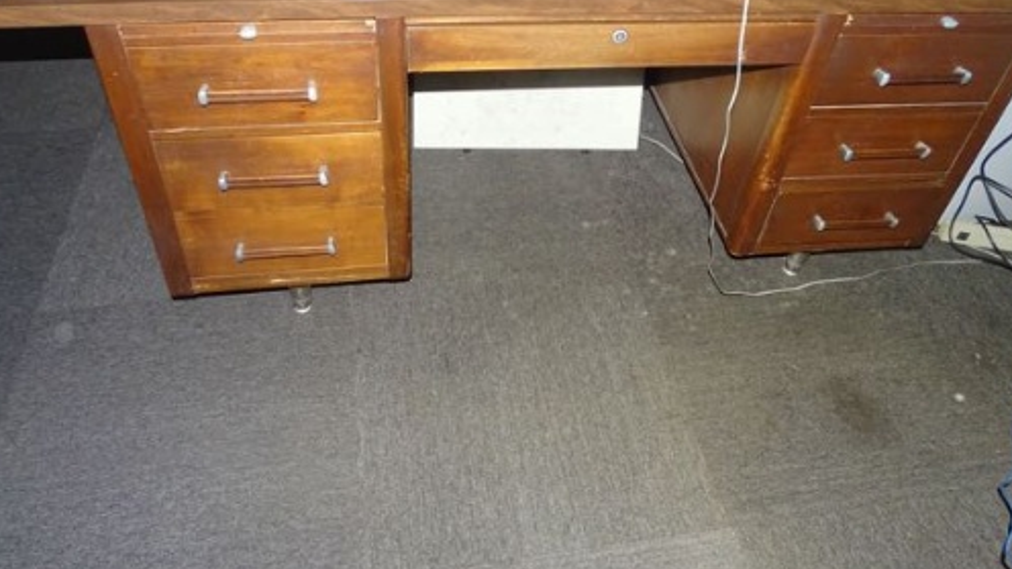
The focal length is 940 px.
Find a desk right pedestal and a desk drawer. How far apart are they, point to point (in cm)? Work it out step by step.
Desk right pedestal: pixel (847, 127), depth: about 144.9 cm
Desk drawer: pixel (600, 45), depth: about 128.7 cm
Offset in the image plane: about 41.1 cm
Depth offset = 144.9 - 128.7 = 16.2 cm
Total distance = sqrt(offset in the image plane^2 + depth offset^2) = sqrt(41.1^2 + 16.2^2) = 44.2 cm
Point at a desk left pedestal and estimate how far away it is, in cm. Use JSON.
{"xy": [264, 147], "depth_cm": 132.3}
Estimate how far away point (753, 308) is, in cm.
167.4
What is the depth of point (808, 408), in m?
1.53
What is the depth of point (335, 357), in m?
1.55
